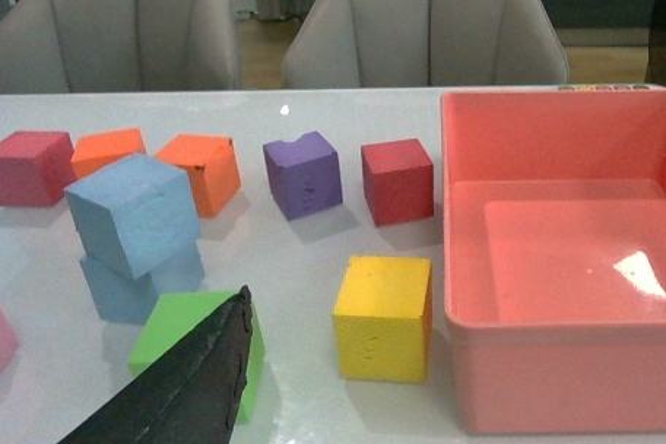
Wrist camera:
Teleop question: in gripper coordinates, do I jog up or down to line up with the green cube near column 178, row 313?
down
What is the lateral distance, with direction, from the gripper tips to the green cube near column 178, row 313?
left by 16.7 centimeters
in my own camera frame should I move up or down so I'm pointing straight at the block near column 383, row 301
down
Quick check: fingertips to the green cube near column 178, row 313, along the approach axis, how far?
20.4 centimeters
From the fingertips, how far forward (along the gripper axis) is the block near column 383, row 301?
21.7 centimeters
